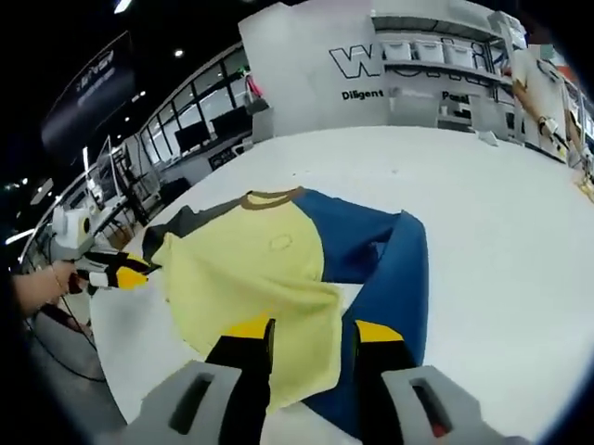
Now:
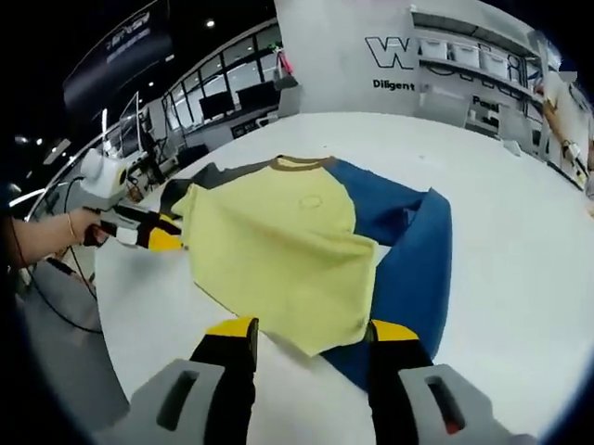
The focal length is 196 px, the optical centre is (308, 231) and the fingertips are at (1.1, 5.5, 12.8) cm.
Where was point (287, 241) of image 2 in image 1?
[258, 292]
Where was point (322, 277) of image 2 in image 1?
[294, 327]
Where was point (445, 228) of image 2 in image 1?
[419, 252]
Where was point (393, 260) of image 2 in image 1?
[366, 297]
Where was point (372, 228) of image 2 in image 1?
[341, 267]
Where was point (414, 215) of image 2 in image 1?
[384, 248]
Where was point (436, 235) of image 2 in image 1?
[410, 261]
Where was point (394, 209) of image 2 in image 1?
[363, 242]
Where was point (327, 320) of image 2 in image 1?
[304, 371]
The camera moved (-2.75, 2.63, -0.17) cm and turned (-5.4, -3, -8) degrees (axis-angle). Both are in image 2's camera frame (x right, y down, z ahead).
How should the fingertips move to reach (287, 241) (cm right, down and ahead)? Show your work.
In image 1: (258, 292)
Lens distortion: too large to triangulate
Depth ~ 19.4 cm
Right of the camera = (x - centre x) * depth / focal length = (287 - 308) * 19.4 / 196 = -2.1 cm
Down from the camera = (y - centre y) * depth / focal length = (241 - 231) * 19.4 / 196 = 1.0 cm
From the fingertips = (right, down, depth) - fingertips = (-2.1, 1.0, 19.4) - (1.1, 5.5, 12.8) = (-3.2, -4.5, 6.6) cm
Between the fingers? no
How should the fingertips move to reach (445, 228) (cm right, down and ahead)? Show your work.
In image 1: (419, 252)
Lens distortion: too large to triangulate
Depth ~ 17.3 cm
Right of the camera ~ 14.6 cm
Down from the camera ~ -0.3 cm
From the fingertips = (right, down, depth) - fingertips = (14.6, -0.3, 17.3) - (1.1, 5.5, 12.8) = (13.5, -5.8, 4.5) cm
Between the fingers? no
